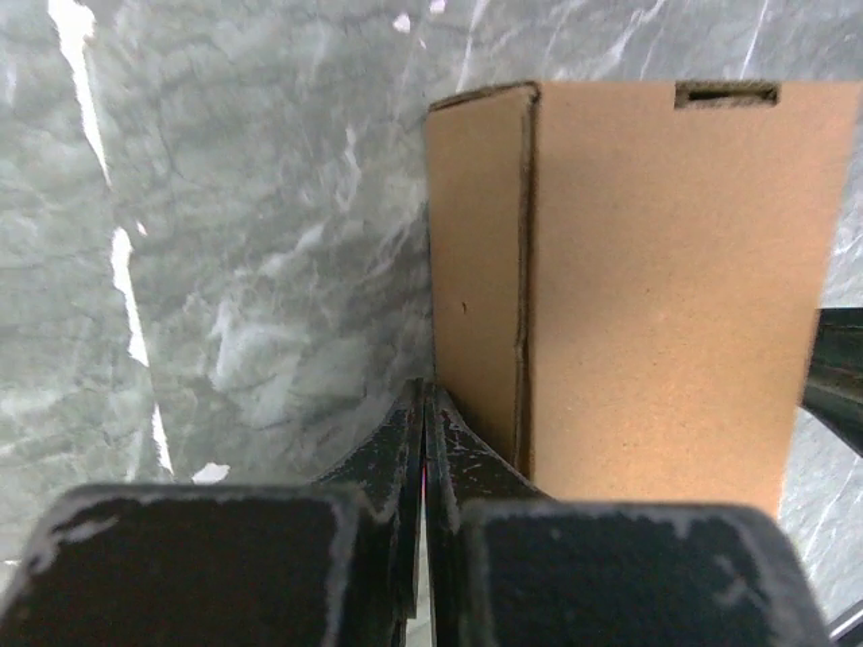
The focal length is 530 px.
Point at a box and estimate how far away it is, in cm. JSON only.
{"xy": [634, 232], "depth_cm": 11.0}
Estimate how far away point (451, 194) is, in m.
0.13
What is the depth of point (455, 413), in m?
0.12
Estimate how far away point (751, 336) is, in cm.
13.2
